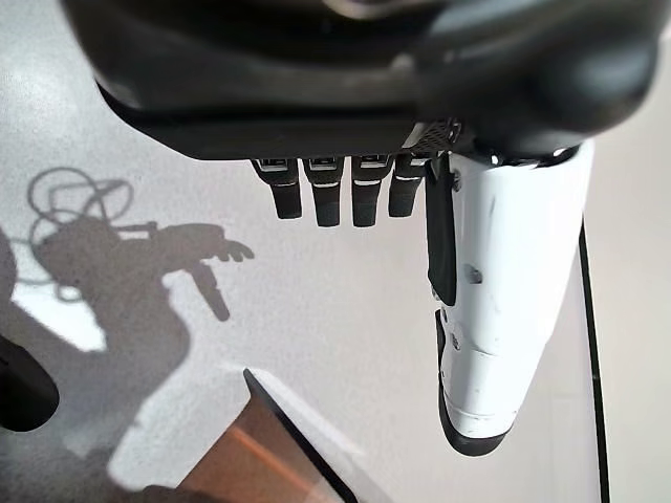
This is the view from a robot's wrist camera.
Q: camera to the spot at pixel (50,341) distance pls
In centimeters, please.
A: 41.3
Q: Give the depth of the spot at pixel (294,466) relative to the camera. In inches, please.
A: 22.5
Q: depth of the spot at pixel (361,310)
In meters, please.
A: 0.727
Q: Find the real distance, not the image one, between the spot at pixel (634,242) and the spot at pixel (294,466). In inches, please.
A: 55.8
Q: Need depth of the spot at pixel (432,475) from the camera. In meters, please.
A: 0.771
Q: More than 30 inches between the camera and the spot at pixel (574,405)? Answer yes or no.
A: Yes.
